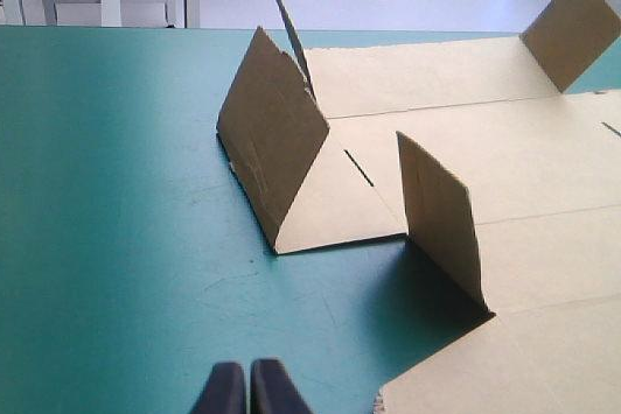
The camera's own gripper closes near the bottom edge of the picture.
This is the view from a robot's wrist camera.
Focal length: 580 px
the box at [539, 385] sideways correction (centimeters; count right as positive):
16.5
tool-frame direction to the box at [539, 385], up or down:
down
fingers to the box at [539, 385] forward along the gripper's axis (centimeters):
17.4
